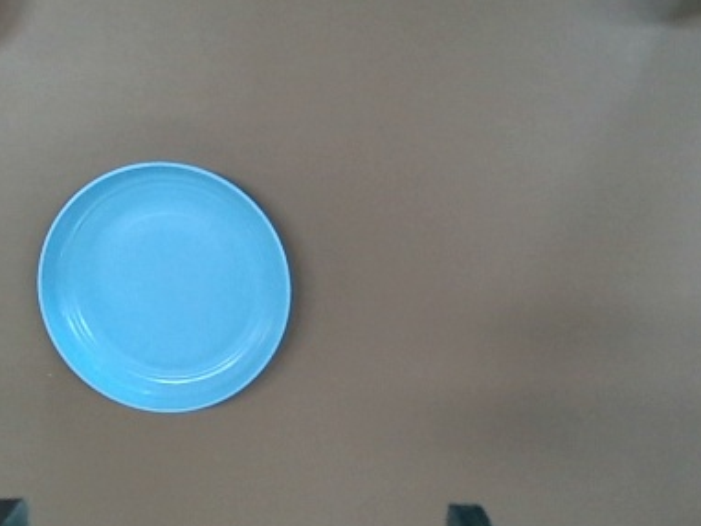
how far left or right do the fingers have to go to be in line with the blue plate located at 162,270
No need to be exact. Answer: Left by 9 cm.
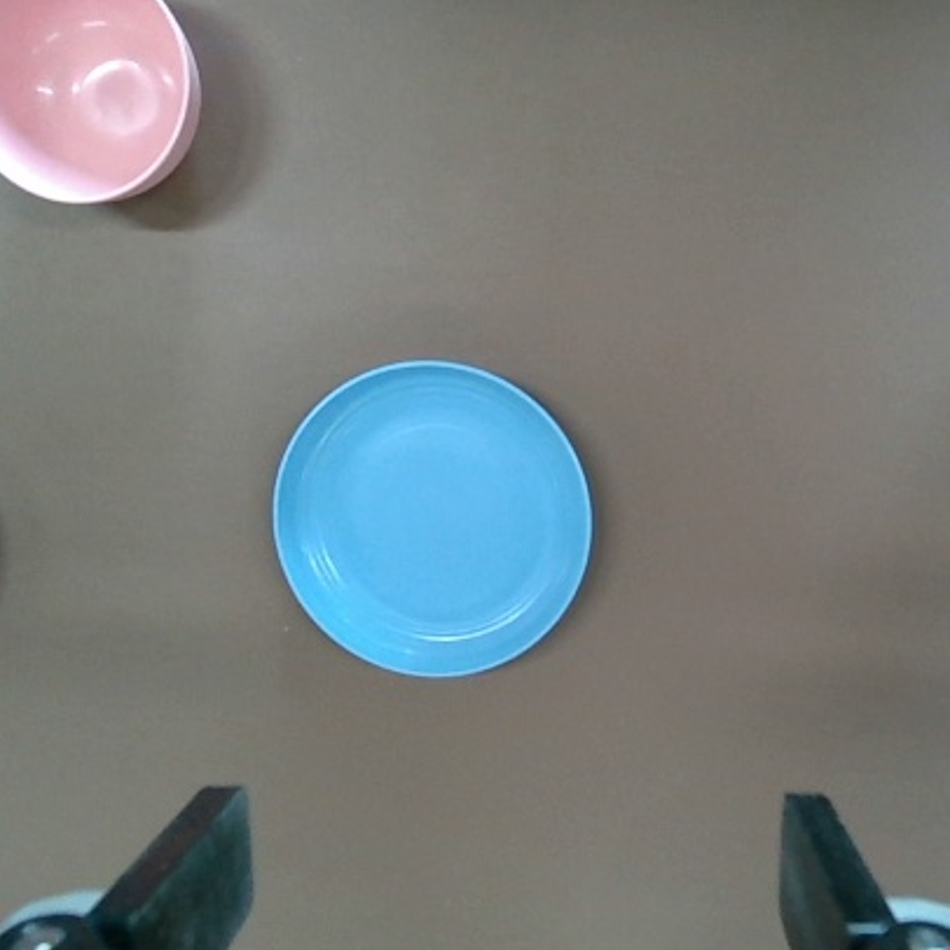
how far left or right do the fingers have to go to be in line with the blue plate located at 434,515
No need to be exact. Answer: Left by 8 cm.
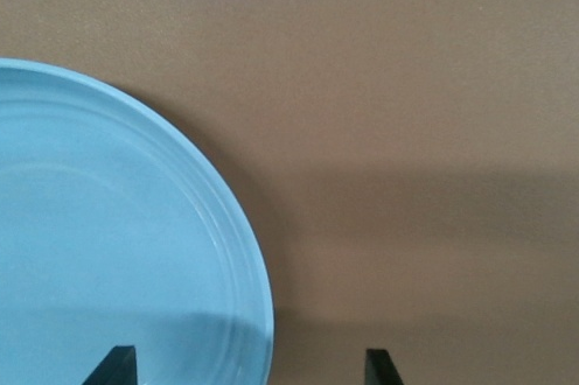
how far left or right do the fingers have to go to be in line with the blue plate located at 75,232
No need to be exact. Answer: Left by 8 cm.
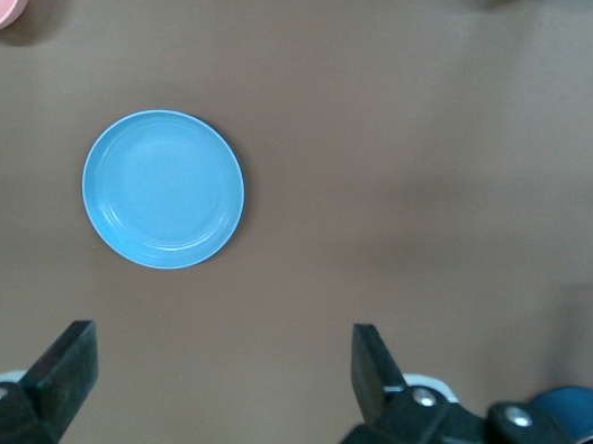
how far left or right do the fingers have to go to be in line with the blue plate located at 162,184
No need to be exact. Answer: Left by 10 cm.
